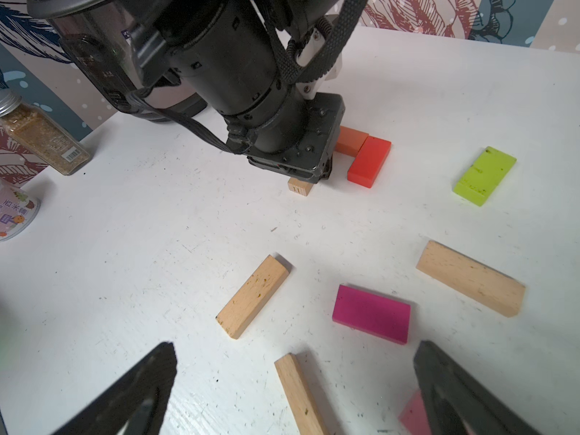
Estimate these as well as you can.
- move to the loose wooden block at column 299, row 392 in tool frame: Right: 0.2 cm / down: 10.0 cm / forward: 4.3 cm.
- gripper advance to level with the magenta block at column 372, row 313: 8.8 cm.
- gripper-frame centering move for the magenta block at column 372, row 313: Right: 6.3 cm / down: 7.3 cm.
